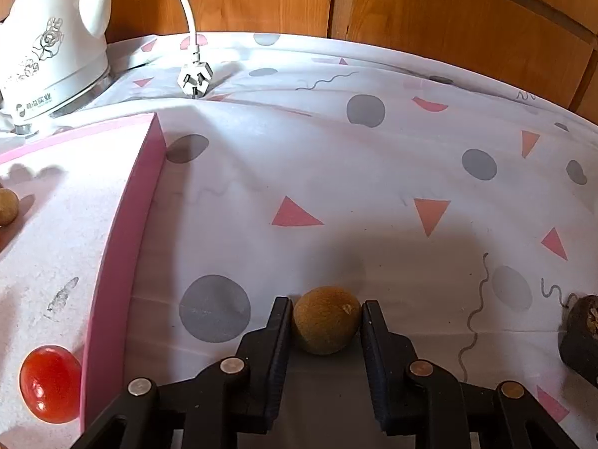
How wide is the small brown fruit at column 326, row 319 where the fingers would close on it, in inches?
That'd be about 0.9 inches.
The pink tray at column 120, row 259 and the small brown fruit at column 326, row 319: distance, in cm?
My estimate is 8.3 centimeters.
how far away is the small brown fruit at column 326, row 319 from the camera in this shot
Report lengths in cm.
Looks like 10.2 centimeters.
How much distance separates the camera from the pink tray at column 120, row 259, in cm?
Roughly 10.1 centimeters from the viewpoint.
